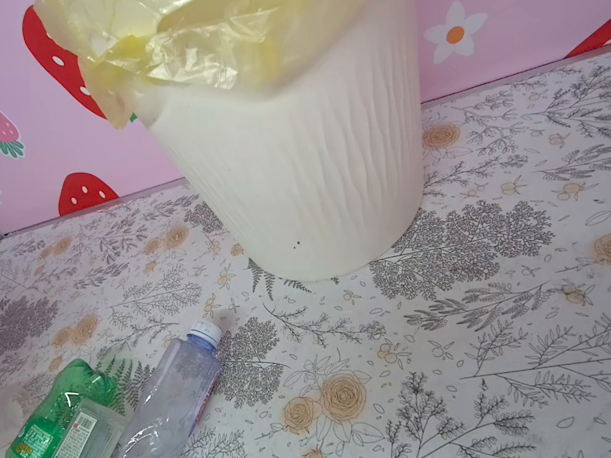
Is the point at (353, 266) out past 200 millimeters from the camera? yes
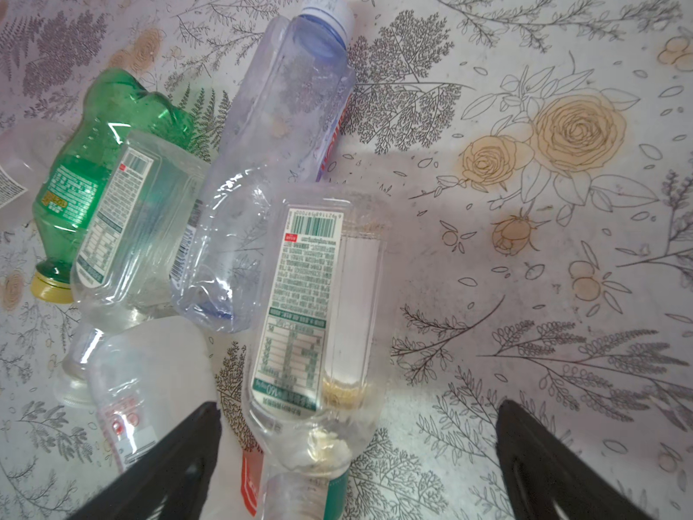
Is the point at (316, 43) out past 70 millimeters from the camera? yes
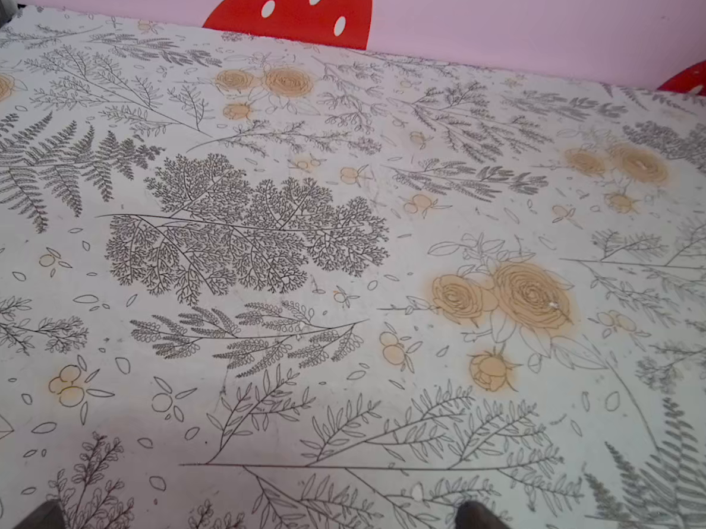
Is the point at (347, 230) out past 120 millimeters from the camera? yes
